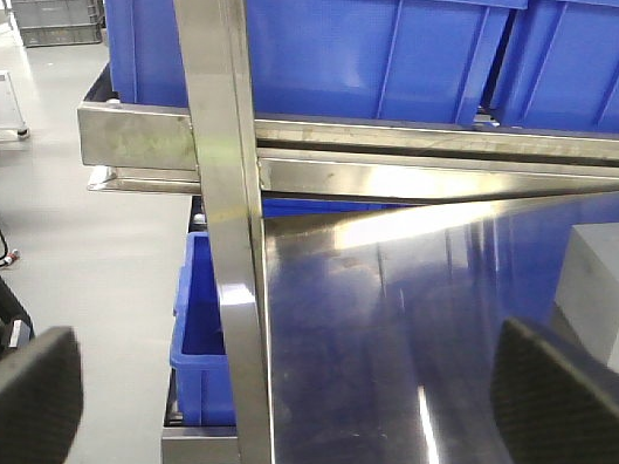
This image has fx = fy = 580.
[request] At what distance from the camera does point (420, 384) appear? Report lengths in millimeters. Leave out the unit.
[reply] 435
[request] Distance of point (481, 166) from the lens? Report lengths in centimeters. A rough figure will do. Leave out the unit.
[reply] 67
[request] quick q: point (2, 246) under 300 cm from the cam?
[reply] yep
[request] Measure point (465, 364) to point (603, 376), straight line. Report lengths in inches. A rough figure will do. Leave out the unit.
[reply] 15
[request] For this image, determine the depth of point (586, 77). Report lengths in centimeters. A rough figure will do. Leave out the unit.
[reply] 71
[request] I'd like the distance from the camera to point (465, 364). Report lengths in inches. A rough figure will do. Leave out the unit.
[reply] 18
